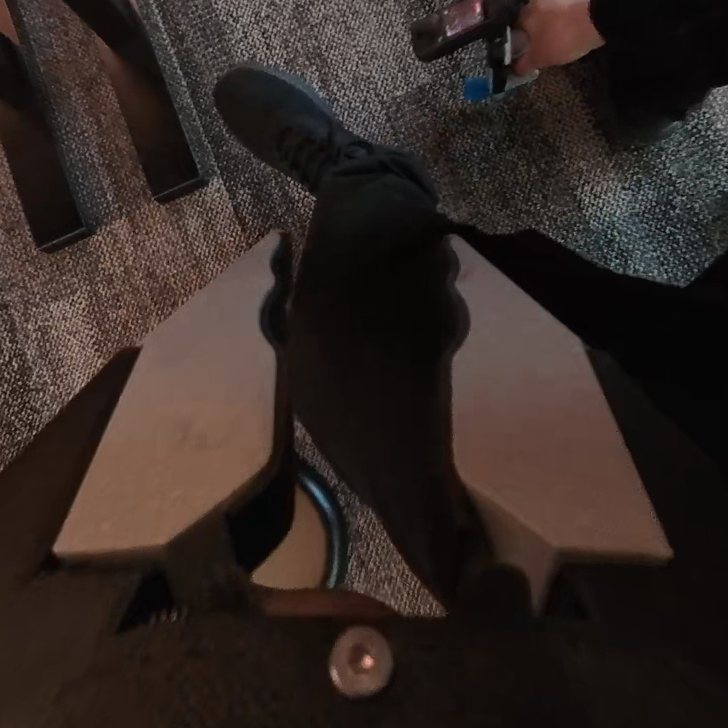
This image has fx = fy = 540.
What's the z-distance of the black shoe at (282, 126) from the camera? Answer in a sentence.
The distance from the camera to the black shoe at (282, 126) is 26.8 inches.
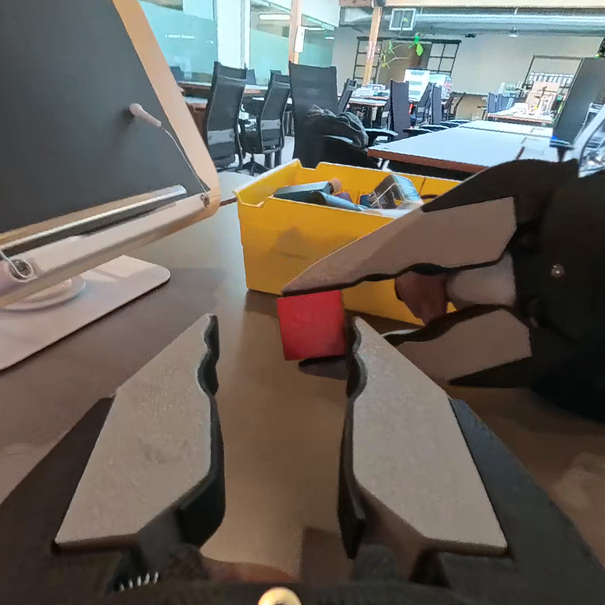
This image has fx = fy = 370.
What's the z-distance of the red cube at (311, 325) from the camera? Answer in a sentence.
The distance from the camera to the red cube at (311, 325) is 5.8 inches.
